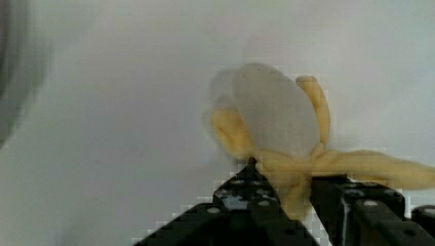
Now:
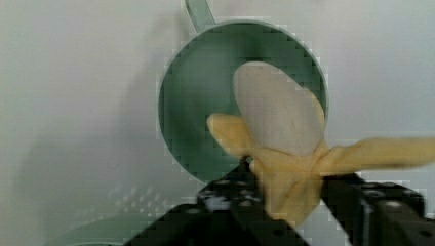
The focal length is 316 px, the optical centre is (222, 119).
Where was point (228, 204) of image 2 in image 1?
on the gripper
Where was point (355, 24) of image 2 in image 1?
out of view
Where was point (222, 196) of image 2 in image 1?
on the gripper
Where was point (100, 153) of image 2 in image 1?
out of view
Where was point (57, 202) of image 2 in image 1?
out of view
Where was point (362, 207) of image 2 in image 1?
on the gripper
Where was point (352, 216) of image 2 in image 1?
on the gripper
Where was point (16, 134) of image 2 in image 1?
out of view
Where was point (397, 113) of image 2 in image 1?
out of view
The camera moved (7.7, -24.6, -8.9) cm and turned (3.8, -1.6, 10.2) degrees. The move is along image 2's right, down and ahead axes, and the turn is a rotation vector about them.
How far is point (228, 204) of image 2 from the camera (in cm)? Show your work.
Same point in image 1: it moves with the camera, so can't triangulate
Estimated depth ≈ 11.2 cm
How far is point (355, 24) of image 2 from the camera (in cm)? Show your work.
Same point in image 1: out of view, so can't triangulate
Estimated depth ≈ 29.4 cm
